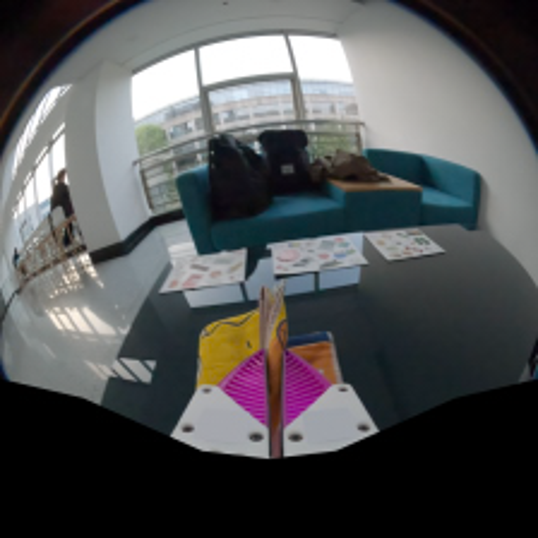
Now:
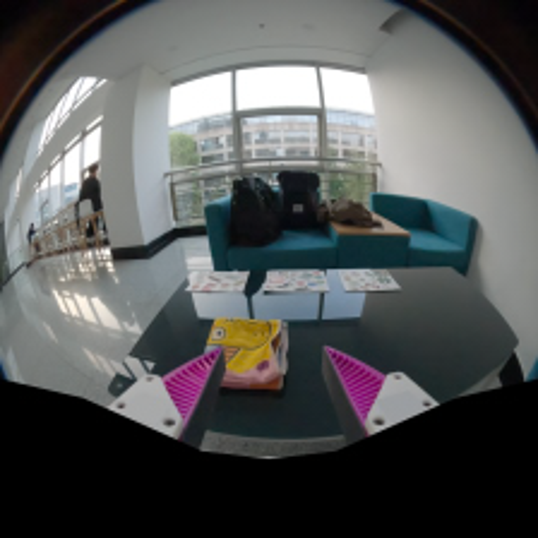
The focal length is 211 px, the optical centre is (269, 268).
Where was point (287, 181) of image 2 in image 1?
[270, 140]
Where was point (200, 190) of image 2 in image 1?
[173, 175]
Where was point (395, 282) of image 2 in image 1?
[433, 242]
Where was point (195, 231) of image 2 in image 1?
[174, 216]
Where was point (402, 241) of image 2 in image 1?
[414, 196]
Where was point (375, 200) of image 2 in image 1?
[371, 156]
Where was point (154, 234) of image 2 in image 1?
[131, 227]
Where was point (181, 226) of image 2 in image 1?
[158, 214]
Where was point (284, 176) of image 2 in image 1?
[266, 136]
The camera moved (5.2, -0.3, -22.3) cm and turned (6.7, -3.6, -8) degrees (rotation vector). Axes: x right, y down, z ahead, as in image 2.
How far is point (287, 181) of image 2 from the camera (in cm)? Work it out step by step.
Match in image 1: (270, 140)
Lens distortion: too large to triangulate
Depth ≈ 142.7 cm
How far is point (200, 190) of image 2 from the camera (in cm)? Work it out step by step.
Match in image 1: (173, 175)
Lens distortion: too large to triangulate
Depth ≈ 297.2 cm
